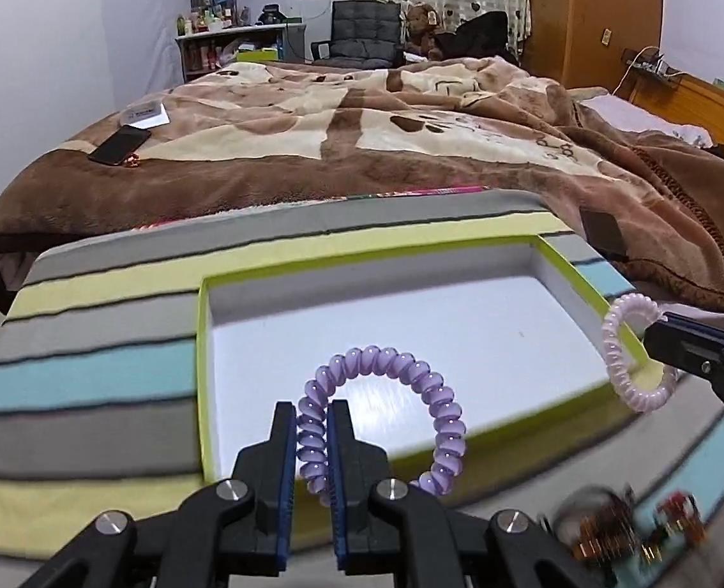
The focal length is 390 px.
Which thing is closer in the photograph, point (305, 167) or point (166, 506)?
point (166, 506)

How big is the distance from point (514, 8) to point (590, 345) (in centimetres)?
258.7

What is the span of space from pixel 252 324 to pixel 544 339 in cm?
21.1

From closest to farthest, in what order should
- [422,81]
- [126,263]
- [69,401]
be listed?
[69,401] → [126,263] → [422,81]

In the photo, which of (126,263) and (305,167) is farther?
(305,167)

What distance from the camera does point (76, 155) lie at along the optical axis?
60.2cm

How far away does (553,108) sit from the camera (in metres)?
1.08

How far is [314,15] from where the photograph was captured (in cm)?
215.2

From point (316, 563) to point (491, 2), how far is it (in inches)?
111.07

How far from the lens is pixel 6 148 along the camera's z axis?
0.94m

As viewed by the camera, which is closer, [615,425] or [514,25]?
[615,425]

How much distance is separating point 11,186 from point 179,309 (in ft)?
2.13

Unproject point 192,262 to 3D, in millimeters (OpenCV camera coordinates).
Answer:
(-144, -28, 314)

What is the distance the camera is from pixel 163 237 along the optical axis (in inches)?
13.44

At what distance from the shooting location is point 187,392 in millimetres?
215

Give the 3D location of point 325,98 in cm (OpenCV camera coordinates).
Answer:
(-8.3, -51.8, 94.7)

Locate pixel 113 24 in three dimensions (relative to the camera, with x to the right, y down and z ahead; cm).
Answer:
(-117.6, -139.6, 133.1)

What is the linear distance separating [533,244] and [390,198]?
0.16 m

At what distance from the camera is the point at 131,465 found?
171mm

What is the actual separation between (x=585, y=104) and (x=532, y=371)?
1637mm

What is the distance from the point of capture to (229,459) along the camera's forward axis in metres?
0.18

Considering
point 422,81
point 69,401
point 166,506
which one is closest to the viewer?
point 166,506

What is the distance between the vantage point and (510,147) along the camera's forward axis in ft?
2.51
